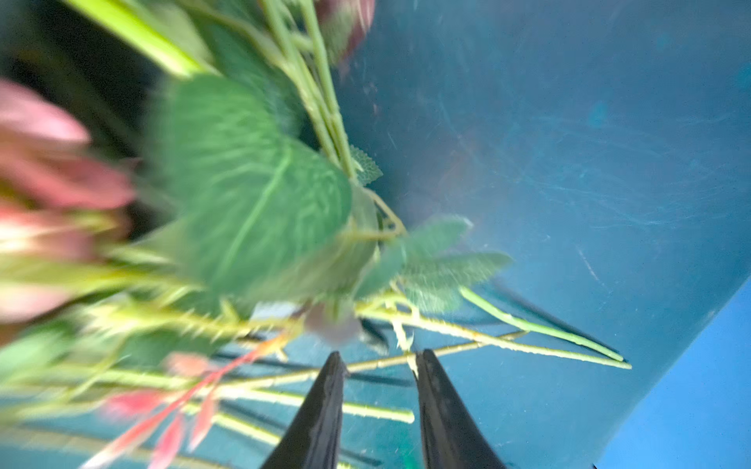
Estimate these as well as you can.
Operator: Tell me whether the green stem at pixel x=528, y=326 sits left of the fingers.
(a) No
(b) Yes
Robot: (a) No
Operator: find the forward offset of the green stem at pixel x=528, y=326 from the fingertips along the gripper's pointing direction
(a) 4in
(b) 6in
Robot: (a) 4in
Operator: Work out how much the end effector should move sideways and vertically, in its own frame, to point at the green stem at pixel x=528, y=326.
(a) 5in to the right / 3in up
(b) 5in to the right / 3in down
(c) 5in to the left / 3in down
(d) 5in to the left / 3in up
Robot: (b) 5in to the right / 3in down
